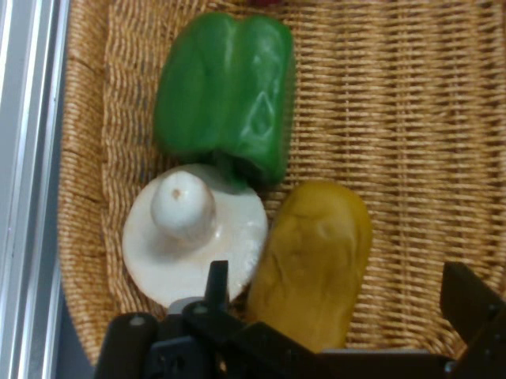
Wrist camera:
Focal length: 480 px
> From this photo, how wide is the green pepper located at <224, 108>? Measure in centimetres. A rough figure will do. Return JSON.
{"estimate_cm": 7}
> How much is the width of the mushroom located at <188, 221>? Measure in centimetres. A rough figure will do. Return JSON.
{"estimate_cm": 7}
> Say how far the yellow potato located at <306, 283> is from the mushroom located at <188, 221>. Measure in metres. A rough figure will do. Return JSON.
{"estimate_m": 0.06}
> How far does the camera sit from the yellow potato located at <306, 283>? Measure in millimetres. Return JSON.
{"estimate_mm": 208}
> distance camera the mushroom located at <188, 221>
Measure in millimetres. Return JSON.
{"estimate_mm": 200}
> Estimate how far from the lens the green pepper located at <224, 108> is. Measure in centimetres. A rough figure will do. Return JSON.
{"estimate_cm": 22}
